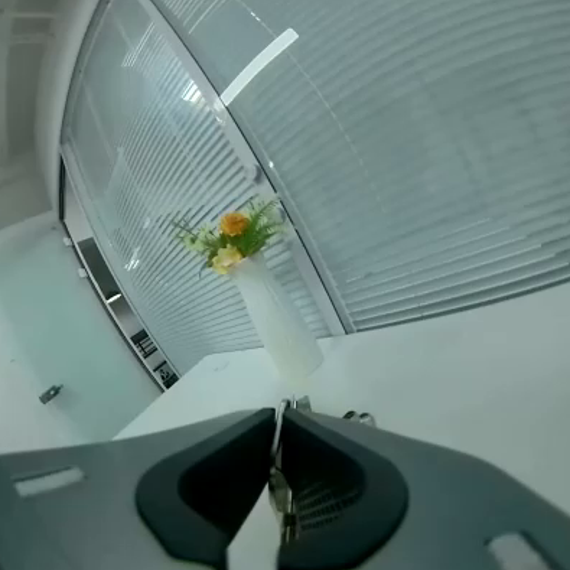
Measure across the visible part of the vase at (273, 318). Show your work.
Real size ≈ 7.7 cm
Endpoints: (257, 328), (295, 307)
Apparent size = √((295 − 257)² + (328 − 307)²) = 43 px
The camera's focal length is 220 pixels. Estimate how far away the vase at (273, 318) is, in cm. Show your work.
Depth = focal length × real size / apparent size = 220 × 7.7 / 43 = 39.4 cm
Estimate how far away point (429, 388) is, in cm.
23.1
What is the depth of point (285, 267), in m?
0.488
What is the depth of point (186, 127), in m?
0.431
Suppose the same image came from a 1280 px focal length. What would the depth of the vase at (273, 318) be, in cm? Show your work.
Depth = focal length × real size / apparent size = 1280 × 7.7 / 43 = 229.2 cm
